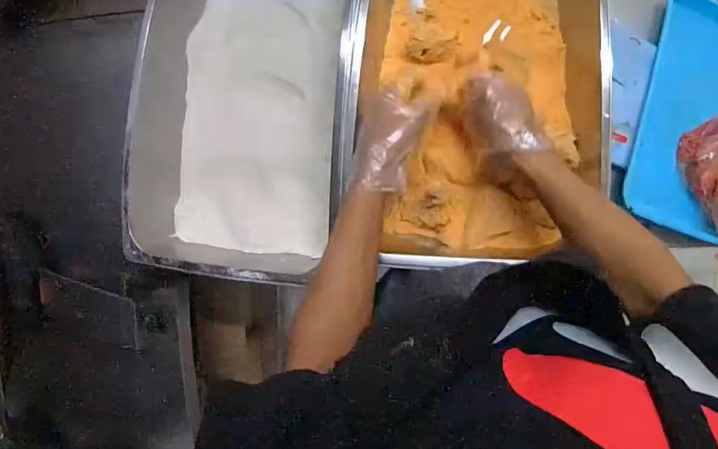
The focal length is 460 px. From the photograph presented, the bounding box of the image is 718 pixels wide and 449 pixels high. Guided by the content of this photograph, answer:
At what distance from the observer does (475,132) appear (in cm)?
50.9

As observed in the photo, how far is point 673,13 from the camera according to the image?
1.746ft

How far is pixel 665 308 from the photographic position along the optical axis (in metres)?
0.315

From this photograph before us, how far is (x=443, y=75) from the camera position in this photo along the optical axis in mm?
551

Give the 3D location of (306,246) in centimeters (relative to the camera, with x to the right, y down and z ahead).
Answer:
(-7.5, 3.2, 64.6)

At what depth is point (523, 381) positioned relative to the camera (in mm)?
260

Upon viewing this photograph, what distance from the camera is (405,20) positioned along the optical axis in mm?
631

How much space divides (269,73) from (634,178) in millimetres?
562

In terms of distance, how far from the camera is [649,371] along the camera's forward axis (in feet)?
0.761

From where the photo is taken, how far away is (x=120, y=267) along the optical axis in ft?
1.972

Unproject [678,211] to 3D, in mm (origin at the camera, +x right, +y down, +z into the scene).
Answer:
(477, -2, 570)

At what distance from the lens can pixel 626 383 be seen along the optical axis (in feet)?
0.753

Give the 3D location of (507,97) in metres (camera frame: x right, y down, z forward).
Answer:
(0.163, -0.139, 0.470)
